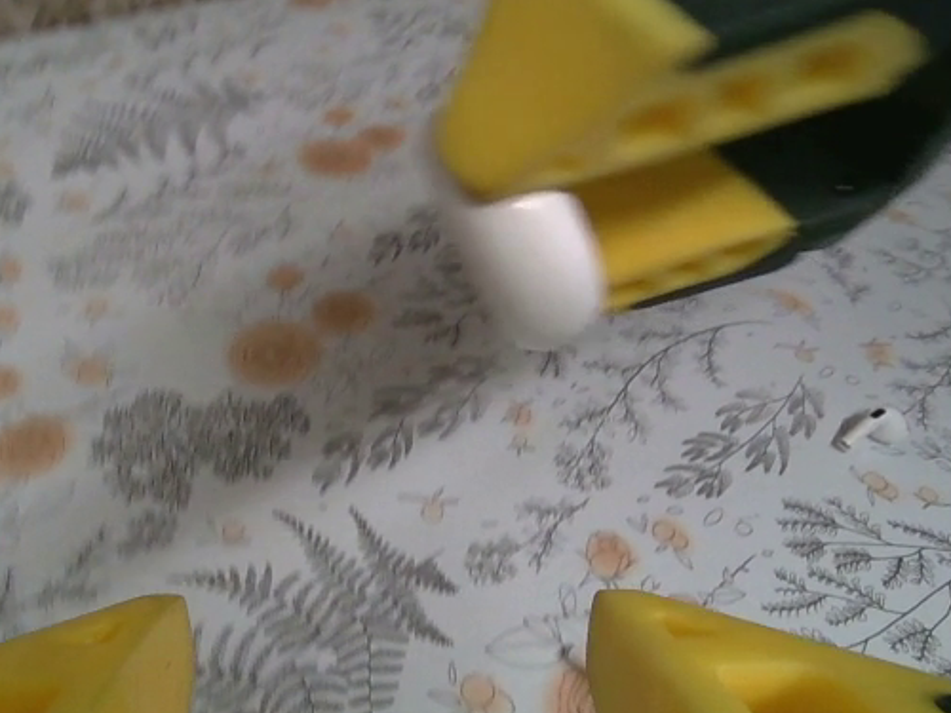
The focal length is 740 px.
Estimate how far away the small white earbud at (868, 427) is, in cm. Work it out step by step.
Real size: about 2.9 cm
Edge pixels: (838, 432), (906, 423)
Apparent size = sqrt((906 - 838)^2 + (432 - 423)^2) = 69 px
Distance from the camera = focal length * real size / apparent size = 740 * 2.9 / 69 = 31.1 cm
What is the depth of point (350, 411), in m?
0.31
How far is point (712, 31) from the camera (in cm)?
9.1
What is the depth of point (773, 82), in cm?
10.4
